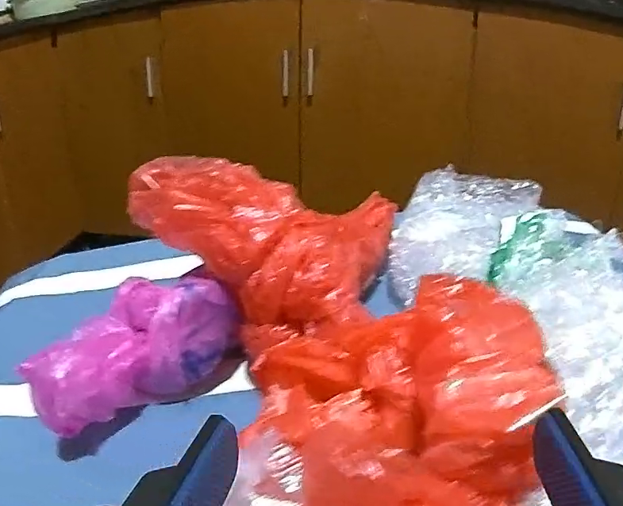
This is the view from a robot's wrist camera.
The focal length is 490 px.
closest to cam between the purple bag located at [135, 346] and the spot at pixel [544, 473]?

spot at pixel [544, 473]

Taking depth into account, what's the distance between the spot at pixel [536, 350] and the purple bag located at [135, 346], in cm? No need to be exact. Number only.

19

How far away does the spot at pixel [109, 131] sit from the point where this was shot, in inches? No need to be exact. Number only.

51

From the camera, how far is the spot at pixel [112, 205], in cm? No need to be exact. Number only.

140

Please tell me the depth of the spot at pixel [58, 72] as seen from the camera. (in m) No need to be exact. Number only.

1.25

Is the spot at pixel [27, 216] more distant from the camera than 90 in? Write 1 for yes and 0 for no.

0

